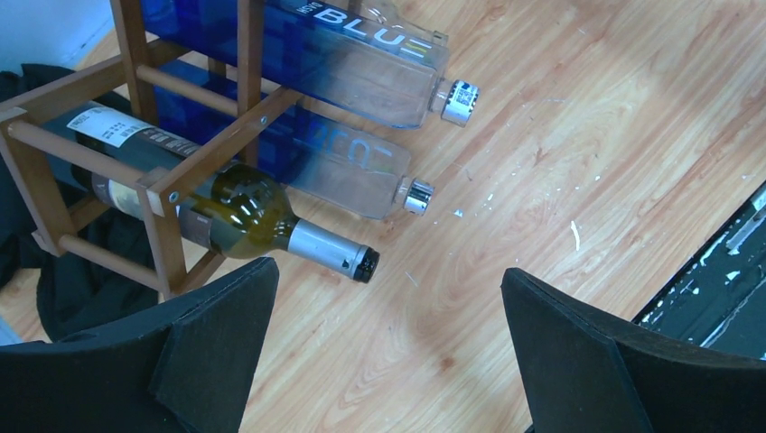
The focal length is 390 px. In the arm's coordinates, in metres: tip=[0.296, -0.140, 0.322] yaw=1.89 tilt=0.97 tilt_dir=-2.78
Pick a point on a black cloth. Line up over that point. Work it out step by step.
Black cloth: pixel (88, 297)
Spot straight below the gripper: (409, 262)
Error right in the picture ≈ -0.349 m
Error up in the picture ≈ -0.044 m
Picture right, in the arm's axes = (cos(yaw), sin(yaw)) = (cos(1.89), sin(1.89)) = (-0.314, 0.949)
Picture up, in the arm's axes = (-sin(yaw), cos(yaw)) = (-0.949, -0.314)
Move = error right · picture right + error up · picture up = -0.349 · (-0.314, 0.949) + (-0.044) · (-0.949, -0.314) = (0.151, -0.317) m
Goal = tip + move = (0.296, -0.140) + (0.151, -0.317) = (0.447, -0.457) m
Distance to move = √(0.151² + (-0.317)²) = 0.351 m
Lined up before the move (within 0.02 m)? 0.351 ≥ 0.02, so no
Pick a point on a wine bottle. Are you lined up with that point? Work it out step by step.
Wine bottle: pixel (238, 220)
Spot straight below the gripper: (409, 262)
Error right in the picture ≈ -0.121 m
Error up in the picture ≈ 0.030 m
Picture right, in the arm's axes = (cos(yaw), sin(yaw)) = (cos(1.89), sin(1.89)) = (-0.314, 0.949)
Picture up, in the arm's axes = (-sin(yaw), cos(yaw)) = (-0.949, -0.314)
Move = error right · picture right + error up · picture up = -0.121 · (-0.314, 0.949) + 0.030 · (-0.949, -0.314) = (0.010, -0.124) m
Goal = tip + move = (0.296, -0.140) + (0.010, -0.124) = (0.306, -0.264) m
Distance to move = √(0.010² + (-0.124)²) = 0.124 m
Lined up (within 0.02 m)? 0.124 ≥ 0.02, so no
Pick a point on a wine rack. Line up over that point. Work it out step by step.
Wine rack: pixel (163, 187)
Spot straight below the gripper: (409, 262)
Error right in the picture ≈ -0.138 m
Error up in the picture ≈ 0.045 m
Picture right, in the arm's axes = (cos(yaw), sin(yaw)) = (cos(1.89), sin(1.89)) = (-0.314, 0.949)
Picture up, in the arm's axes = (-sin(yaw), cos(yaw)) = (-0.949, -0.314)
Move = error right · picture right + error up · picture up = -0.138 · (-0.314, 0.949) + 0.045 · (-0.949, -0.314) = (0.001, -0.145) m
Goal = tip + move = (0.296, -0.140) + (0.001, -0.145) = (0.297, -0.285) m
Distance to move = √(0.001² + (-0.145)²) = 0.145 m
Lined up before the move (within 0.02 m)? 0.145 ≥ 0.02, so no
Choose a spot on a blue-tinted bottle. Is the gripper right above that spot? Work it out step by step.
Blue-tinted bottle: pixel (331, 160)
Spot straight below the gripper: (409, 262)
Error right in the picture ≈ -0.071 m
Error up in the picture ≈ 0.096 m
Picture right, in the arm's axes = (cos(yaw), sin(yaw)) = (cos(1.89), sin(1.89)) = (-0.314, 0.949)
Picture up, in the arm's axes = (-sin(yaw), cos(yaw)) = (-0.949, -0.314)
Move = error right · picture right + error up · picture up = -0.071 · (-0.314, 0.949) + 0.096 · (-0.949, -0.314) = (-0.069, -0.098) m
Goal = tip + move = (0.296, -0.140) + (-0.069, -0.098) = (0.227, -0.238) m
Distance to move = √((-0.069)² + (-0.098)²) = 0.120 m
Lined up (within 0.02 m)? 0.120 ≥ 0.02, so no
